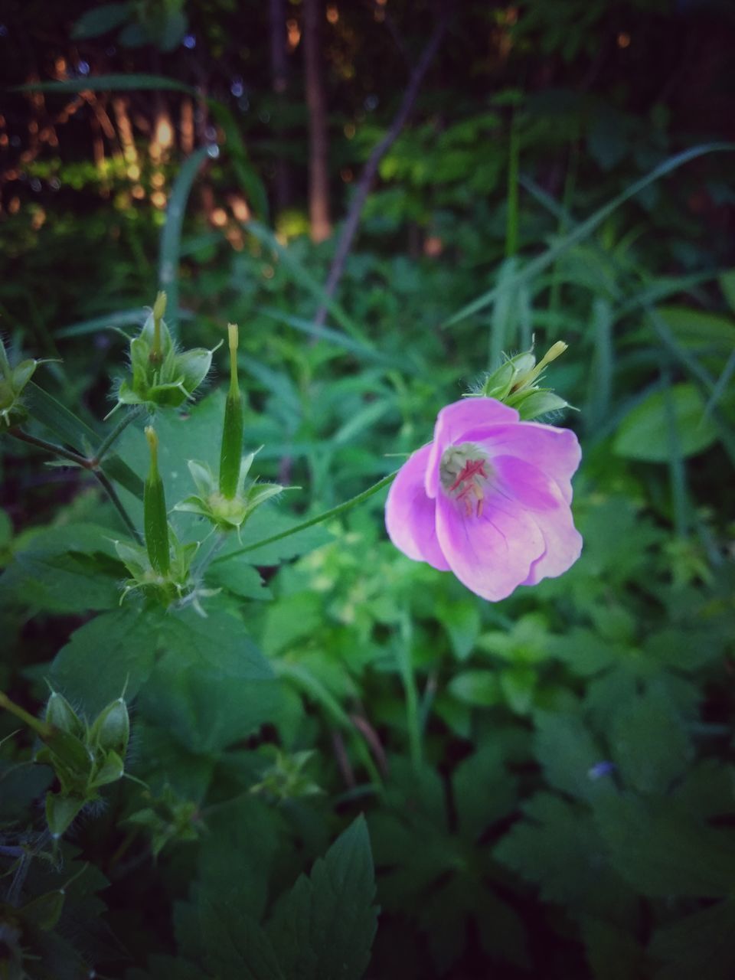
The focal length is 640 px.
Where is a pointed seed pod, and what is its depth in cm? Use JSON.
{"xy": [231, 426], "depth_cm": 9.3}
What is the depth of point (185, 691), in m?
0.16
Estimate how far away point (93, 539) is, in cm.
12.5
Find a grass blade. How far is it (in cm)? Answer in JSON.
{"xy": [175, 230], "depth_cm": 21.4}
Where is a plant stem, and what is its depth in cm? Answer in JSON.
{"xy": [315, 521], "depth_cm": 10.1}
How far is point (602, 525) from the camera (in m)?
0.23
